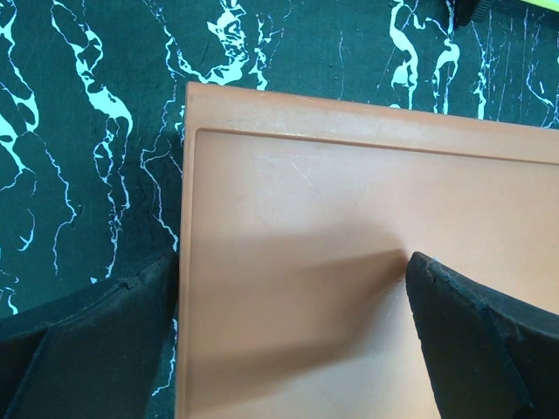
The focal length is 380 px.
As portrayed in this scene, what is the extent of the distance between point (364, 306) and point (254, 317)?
0.141ft

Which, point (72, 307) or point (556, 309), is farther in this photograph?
point (556, 309)

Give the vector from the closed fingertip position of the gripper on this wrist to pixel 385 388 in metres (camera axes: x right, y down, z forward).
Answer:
(0.038, 0.054, 0.002)

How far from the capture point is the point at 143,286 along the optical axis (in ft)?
0.376

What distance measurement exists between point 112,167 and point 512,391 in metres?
0.249

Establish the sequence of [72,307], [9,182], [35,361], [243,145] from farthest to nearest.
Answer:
[9,182]
[243,145]
[72,307]
[35,361]

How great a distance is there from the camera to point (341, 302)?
142 millimetres

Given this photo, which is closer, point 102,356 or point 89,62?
point 102,356

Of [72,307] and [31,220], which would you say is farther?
[31,220]

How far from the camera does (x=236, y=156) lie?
0.127m

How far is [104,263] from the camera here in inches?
10.23

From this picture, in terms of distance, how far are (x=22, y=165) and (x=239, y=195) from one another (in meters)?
0.190

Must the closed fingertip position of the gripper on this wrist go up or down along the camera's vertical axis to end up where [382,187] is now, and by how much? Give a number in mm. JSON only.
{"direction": "up", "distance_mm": 27}

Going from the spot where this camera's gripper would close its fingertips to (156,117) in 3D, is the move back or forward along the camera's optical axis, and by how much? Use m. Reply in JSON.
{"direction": "forward", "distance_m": 0.110}

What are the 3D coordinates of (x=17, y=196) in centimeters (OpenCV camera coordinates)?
(-16.5, -0.8, 24.5)

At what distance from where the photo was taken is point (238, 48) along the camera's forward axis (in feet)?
0.873

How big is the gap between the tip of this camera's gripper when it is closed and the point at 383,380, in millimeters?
63

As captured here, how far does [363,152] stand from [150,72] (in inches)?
7.11

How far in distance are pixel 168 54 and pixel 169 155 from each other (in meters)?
0.067

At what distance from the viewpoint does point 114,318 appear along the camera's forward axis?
96mm

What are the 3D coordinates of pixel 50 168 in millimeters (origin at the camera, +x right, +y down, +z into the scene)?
(-147, -26, 248)

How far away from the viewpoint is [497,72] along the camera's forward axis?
31.3 centimetres

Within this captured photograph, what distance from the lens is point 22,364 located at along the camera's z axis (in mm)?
64

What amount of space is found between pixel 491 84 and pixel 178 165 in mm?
266

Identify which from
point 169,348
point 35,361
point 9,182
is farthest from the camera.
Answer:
point 169,348

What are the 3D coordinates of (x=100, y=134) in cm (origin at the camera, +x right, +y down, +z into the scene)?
(-11.7, -4.9, 25.2)

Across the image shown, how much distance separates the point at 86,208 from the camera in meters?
0.255
